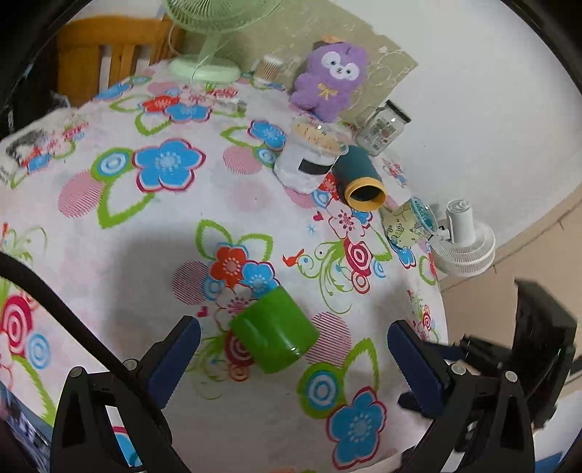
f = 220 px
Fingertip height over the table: 6 centimeters
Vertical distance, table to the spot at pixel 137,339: 0 centimeters
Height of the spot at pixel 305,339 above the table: 5 centimeters
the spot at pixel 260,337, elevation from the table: 4 centimeters
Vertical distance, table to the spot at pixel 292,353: 5 centimeters
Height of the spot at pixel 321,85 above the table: 8 centimeters
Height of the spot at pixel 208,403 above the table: 0 centimeters
